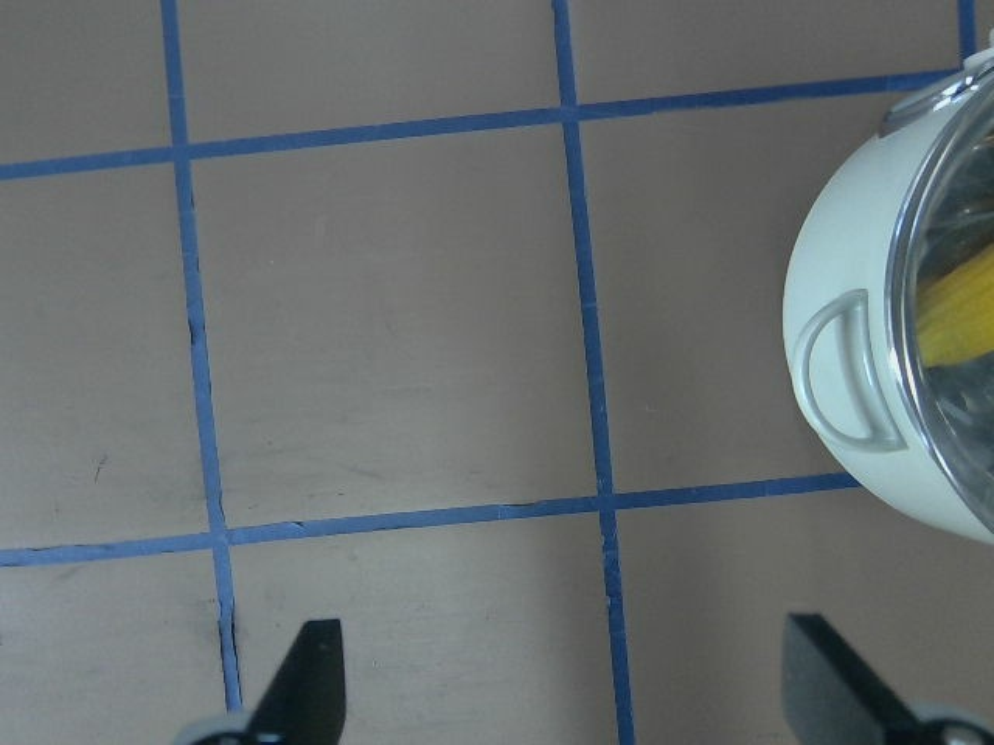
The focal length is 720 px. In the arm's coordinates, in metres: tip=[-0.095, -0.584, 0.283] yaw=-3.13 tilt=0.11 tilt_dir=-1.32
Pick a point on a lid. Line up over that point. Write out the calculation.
Lid: at (940, 280)
Going straight down, the gripper lands at: (533, 468)
Gap right in the image ≈ 0.207 m
Gap up in the image ≈ 0.105 m
Image right, in the arm's axes = (cos(yaw), sin(yaw)) = (cos(-3.13), sin(-3.13)) = (-1.000, -0.012)
Image up, in the arm's axes = (-sin(yaw), cos(yaw)) = (0.012, -1.000)
Move = gap right * image right + gap up * image up = 0.207 * (-1.000, -0.012) + 0.105 * (0.012, -1.000) = (-0.206, -0.107) m
Target = tip + move = (-0.095, -0.584) + (-0.206, -0.107) = (-0.301, -0.691) m
Distance to move = sqrt((-0.206)^2 + (-0.107)^2) = 0.232 m
Lined up to begin with (within 0.02 m)? 0.232 >= 0.02, so no
